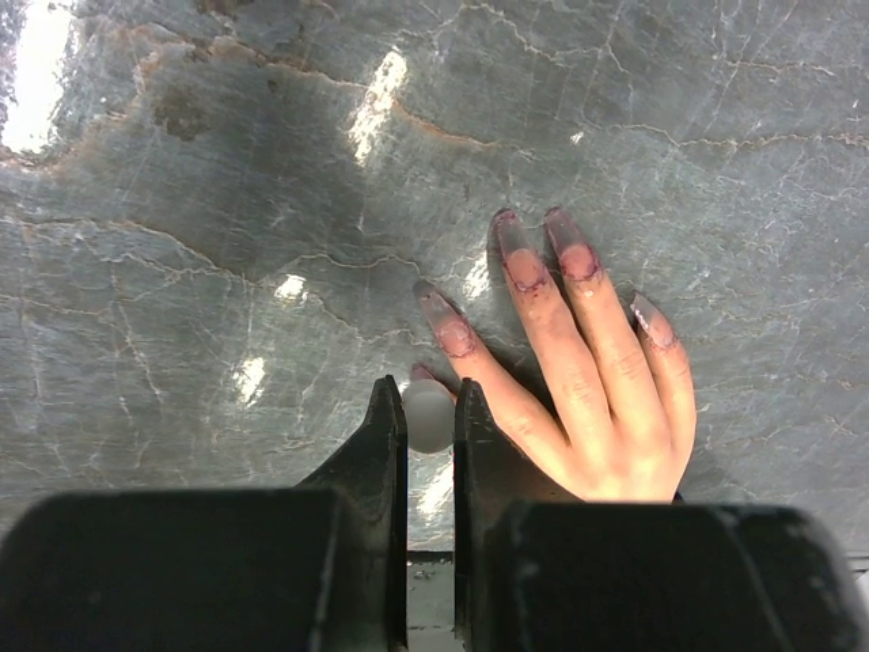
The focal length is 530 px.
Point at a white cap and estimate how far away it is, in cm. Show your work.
Location: (429, 416)
Endpoints: (425, 380), (434, 451)
Span in pixels = sqrt((434 - 425)^2 + (451 - 380)^2) = 72 px
Physical span ≈ 1.9 cm
Distance = focal length * physical span / span in pixels = 530 * 1.9 / 72 = 14.0 cm
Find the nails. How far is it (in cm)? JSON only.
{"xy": [523, 266], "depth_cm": 15.8}
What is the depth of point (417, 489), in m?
0.232
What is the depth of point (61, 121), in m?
0.108
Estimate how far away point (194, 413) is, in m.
0.165
